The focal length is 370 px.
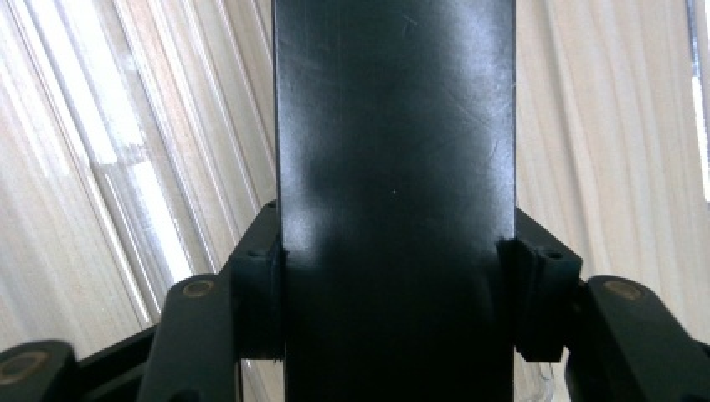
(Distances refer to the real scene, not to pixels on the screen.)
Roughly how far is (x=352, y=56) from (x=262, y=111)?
0.070 metres

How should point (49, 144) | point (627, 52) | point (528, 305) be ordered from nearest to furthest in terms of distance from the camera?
point (528, 305) < point (49, 144) < point (627, 52)

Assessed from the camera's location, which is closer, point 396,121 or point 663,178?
point 396,121

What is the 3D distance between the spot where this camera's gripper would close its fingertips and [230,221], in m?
0.059

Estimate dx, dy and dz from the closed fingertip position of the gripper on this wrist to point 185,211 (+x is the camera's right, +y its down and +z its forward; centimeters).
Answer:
(-7.0, -0.2, 1.9)

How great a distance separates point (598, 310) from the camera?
6.1 cm

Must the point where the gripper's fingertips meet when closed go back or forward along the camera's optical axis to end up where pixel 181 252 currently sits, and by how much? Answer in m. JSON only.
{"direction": "forward", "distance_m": 0.020}

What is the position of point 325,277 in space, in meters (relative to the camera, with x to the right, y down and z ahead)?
(-0.006, 0.016, 0.074)

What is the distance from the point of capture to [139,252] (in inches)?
5.11

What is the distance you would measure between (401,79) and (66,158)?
4.68 inches

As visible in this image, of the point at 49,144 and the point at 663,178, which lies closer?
the point at 49,144

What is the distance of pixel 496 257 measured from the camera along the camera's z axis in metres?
0.074

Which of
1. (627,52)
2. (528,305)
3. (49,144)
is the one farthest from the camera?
(627,52)

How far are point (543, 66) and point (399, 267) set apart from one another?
12.4 centimetres

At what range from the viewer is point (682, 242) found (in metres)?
0.173

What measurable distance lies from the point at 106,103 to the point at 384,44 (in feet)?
0.341

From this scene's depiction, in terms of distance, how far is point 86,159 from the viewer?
0.405 ft

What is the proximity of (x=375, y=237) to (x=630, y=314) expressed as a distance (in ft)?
0.147

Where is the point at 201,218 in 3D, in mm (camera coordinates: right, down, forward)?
(-56, 7, 132)

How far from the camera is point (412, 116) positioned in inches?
2.81

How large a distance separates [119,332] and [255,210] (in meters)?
0.066

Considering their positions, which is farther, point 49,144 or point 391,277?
point 49,144

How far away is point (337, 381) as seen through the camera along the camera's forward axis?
0.075 metres

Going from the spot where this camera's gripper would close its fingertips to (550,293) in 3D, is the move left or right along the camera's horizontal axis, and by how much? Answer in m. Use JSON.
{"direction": "right", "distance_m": 0.029}

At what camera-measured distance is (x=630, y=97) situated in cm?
15.9

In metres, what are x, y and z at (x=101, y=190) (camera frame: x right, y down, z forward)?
(-0.088, -0.004, 0.125)

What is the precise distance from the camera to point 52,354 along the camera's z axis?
2.06 inches
